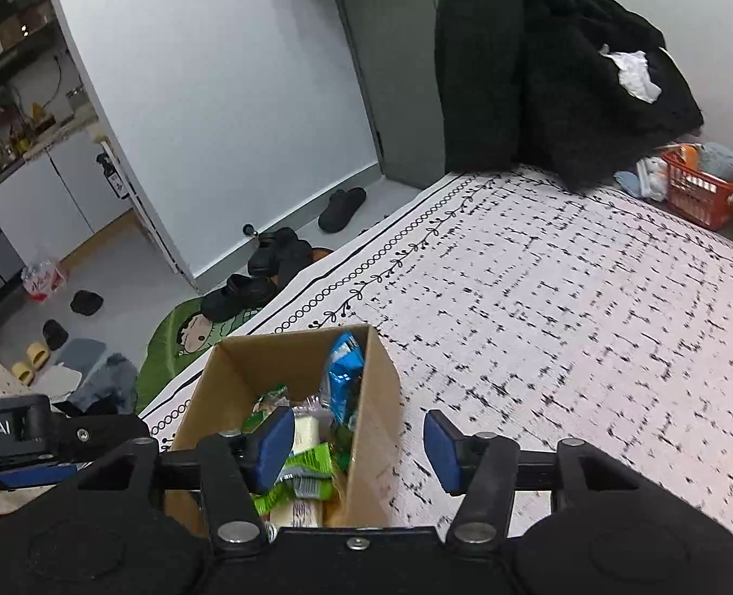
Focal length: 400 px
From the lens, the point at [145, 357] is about 1.191 meters away.
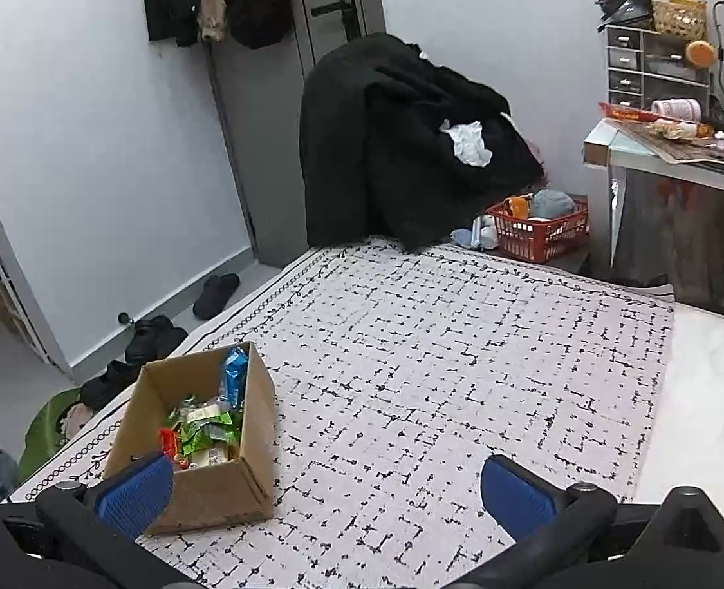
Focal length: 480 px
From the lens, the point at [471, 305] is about 0.703 meters away.
